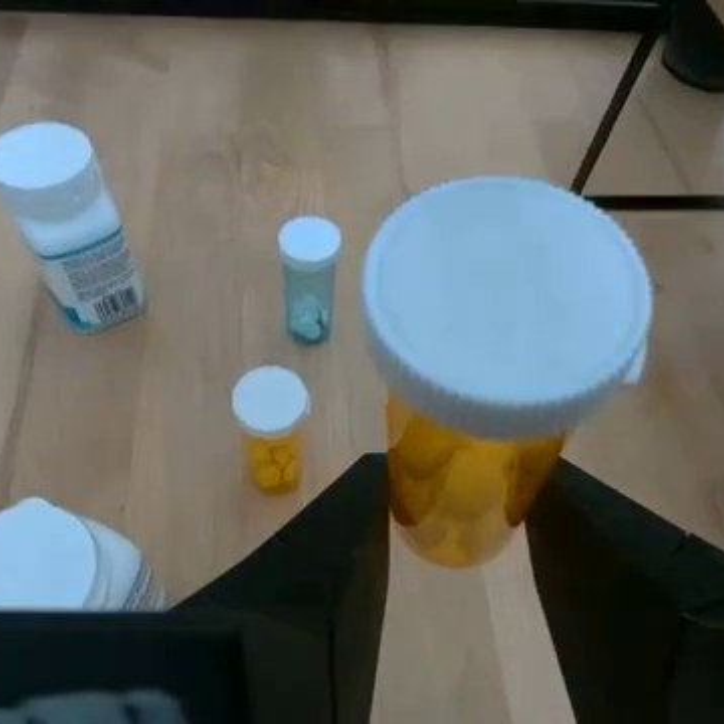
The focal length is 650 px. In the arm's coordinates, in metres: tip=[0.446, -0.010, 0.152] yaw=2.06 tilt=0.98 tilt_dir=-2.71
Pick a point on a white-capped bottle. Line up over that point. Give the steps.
White-capped bottle: at (41, 161)
Going straight down, the gripper lands at: (454, 476)
Offset right in the picture ≈ -0.140 m
Offset up in the picture ≈ 0.159 m
Picture right, in the arm's axes = (cos(yaw), sin(yaw)) = (cos(2.06), sin(2.06)) = (-0.470, 0.883)
Picture up, in the arm's axes = (-sin(yaw), cos(yaw)) = (-0.883, -0.470)
Move = offset right × picture right + offset up × picture up = -0.140 × (-0.470, 0.883) + 0.159 × (-0.883, -0.470) = (-0.075, -0.198) m
Goal = tip + move = (0.446, -0.010) + (-0.075, -0.198) = (0.371, -0.208) m
Distance to move = √((-0.075)² + (-0.198)²) = 0.212 m
Lined up before the move (within 0.02 m)? 0.212 ≥ 0.02, so no
